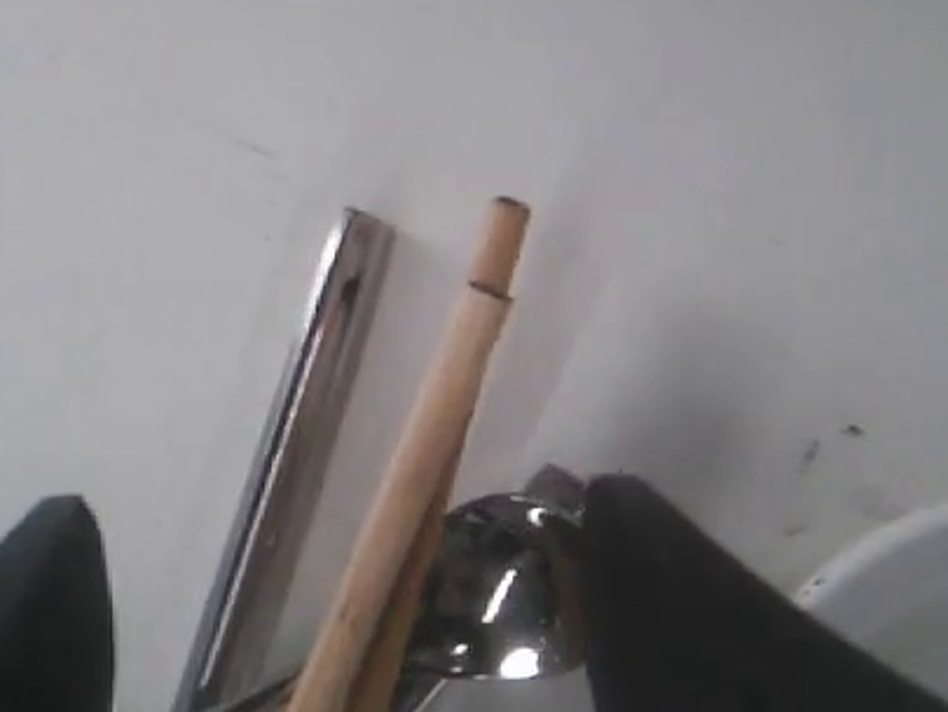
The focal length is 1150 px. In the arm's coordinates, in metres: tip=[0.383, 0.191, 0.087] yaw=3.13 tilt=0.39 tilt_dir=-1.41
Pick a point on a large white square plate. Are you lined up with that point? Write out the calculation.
Large white square plate: pixel (944, 577)
Going straight down, the gripper lands at: (340, 524)
Offset right in the picture ≈ 0.098 m
Offset up in the picture ≈ -0.005 m
Picture right, in the arm's axes = (cos(yaw), sin(yaw)) = (cos(3.13), sin(3.13)) = (-1.000, 0.012)
Picture up, in the arm's axes = (-sin(yaw), cos(yaw)) = (-0.012, -1.000)
Move = offset right × picture right + offset up × picture up = 0.098 × (-1.000, 0.012) + (-0.005) × (-0.012, -1.000) = (-0.098, 0.006) m
Target = tip + move = (0.383, 0.191) + (-0.098, 0.006) = (0.285, 0.197) m
Length of the move = √((-0.098)² + 0.006²) = 0.098 m
Lined up (within 0.02 m)? 0.098 ≥ 0.02, so no
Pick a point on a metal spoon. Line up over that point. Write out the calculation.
Metal spoon: pixel (504, 598)
Going straight down, the gripper lands at: (340, 524)
Offset right in the picture ≈ 0.027 m
Offset up in the picture ≈ -0.009 m
Picture right, in the arm's axes = (cos(yaw), sin(yaw)) = (cos(3.13), sin(3.13)) = (-1.000, 0.012)
Picture up, in the arm's axes = (-sin(yaw), cos(yaw)) = (-0.012, -1.000)
Move = offset right × picture right + offset up × picture up = 0.027 × (-1.000, 0.012) + (-0.009) × (-0.012, -1.000) = (-0.027, 0.009) m
Target = tip + move = (0.383, 0.191) + (-0.027, 0.009) = (0.356, 0.200) m
Length of the move = √((-0.027)² + 0.009²) = 0.028 m
Lined up before moving (within 0.02 m)? 0.028 ≥ 0.02, so no
